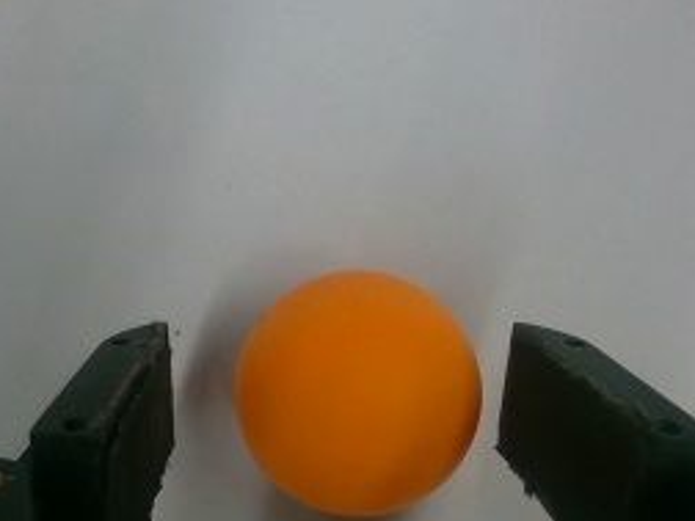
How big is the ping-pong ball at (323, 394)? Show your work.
Actual size ≈ 3.9 cm
Endpoints: (235, 394), (481, 394)
Apparent size = 481 - 235 = 246 px
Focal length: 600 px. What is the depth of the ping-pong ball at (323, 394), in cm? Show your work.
Depth = focal length × actual size / apparent size = 600 × 3.9 / 246 = 9.5 cm
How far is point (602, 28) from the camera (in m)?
0.125
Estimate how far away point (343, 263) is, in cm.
12.6
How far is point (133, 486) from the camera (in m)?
0.075
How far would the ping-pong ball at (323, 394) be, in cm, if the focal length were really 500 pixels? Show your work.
Depth = focal length × actual size / apparent size = 500 × 3.9 / 246 = 7.9 cm
